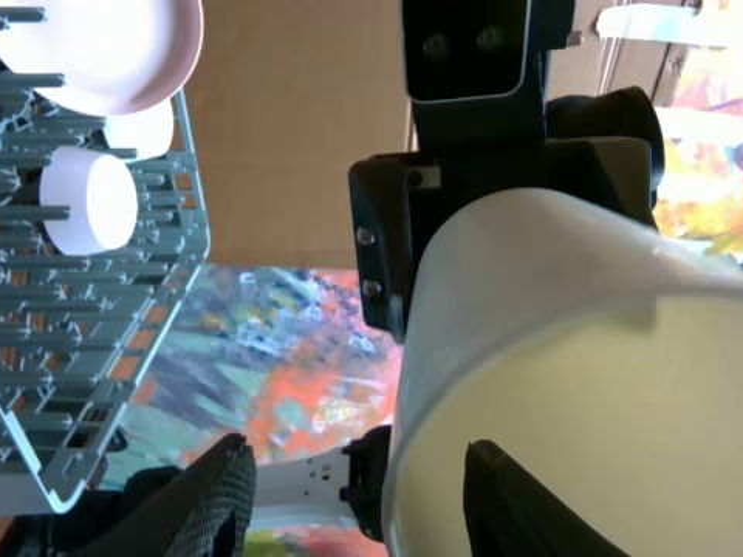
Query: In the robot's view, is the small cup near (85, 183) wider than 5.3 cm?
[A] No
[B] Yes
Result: [B]
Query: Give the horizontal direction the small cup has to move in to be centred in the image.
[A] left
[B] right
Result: [B]
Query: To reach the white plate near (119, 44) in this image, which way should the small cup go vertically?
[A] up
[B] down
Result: [A]
